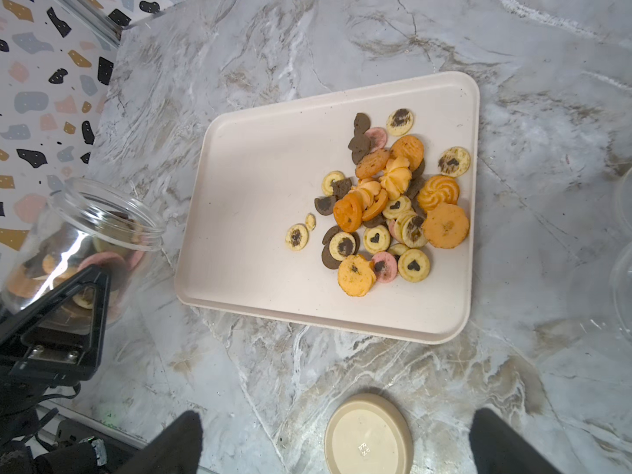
Operator: Suppose the round beige lid located at (368,444) and the jar located at (93,227) trade spots. Would the round beige lid located at (368,444) then be the one farther left in the image?
Robot: yes
Operator: If the jar located at (93,227) is dragged toward the round beige lid located at (368,444), which side of the jar located at (93,227) leads, left or right?
Robot: right
Operator: If pixels are streamed from the bottom row upward, does the jar located at (93,227) arrive after the round beige lid located at (368,444)?
Robot: yes
Operator: Which is nearer to bumping into the top border of the picture: the jar located at (93,227) or the round beige lid located at (368,444)?
Robot: the jar
